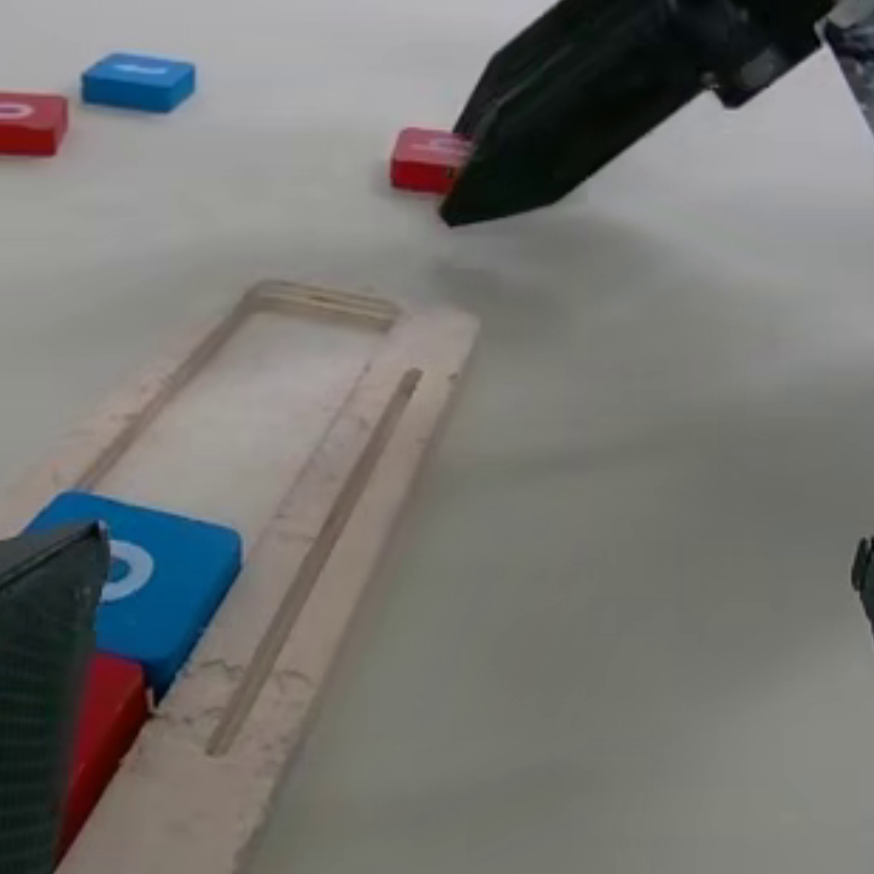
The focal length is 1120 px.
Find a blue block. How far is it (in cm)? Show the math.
Pixel: (120, 83)
Edge pixels: (83, 74), (192, 90)
Size in pixels = √((192 - 83)² + (90 - 74)²) = 110 px
True size ≈ 3.4 cm
Depth = focal length · true size / size in pixels = 1120 · 3.4 / 110 = 34.6 cm
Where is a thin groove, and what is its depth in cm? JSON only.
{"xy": [354, 487], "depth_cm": 18.2}
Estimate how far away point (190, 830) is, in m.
0.12
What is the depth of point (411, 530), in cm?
19.0
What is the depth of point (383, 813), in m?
0.14
